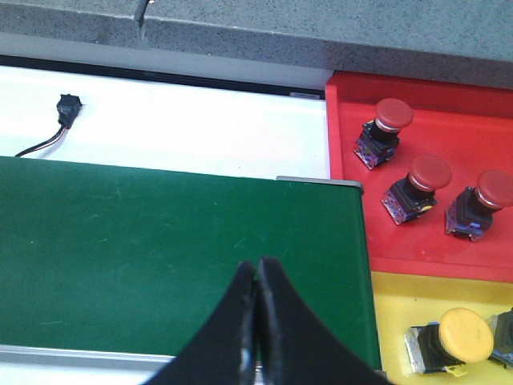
Is it at most 12 cm in a straight line from the gripper's fingertips to the red button @ <430, 172>?
Answer:
no
In the photo, compared with the yellow button @ <466, 334>, is the red button @ <430, 172> down or up?
Answer:
up
To sit in the horizontal centre of the image, should the yellow button @ <466, 334> move right or left?
Answer:
left
Is the gripper's fingertip position past the yellow button @ <466, 334> after moving 8 cm forward?
Answer:
no
Seen in this image, does the yellow tray @ <409, 301> lie right or left of the gripper?
Answer:
right
In the image, is the red button @ <430, 172> up or down from the yellow tray @ <409, 301>?
Answer:
up
